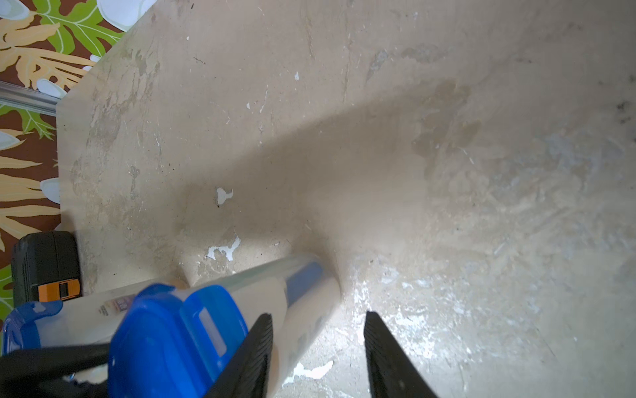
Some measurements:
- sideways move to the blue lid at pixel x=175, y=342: left: 0.061 meters
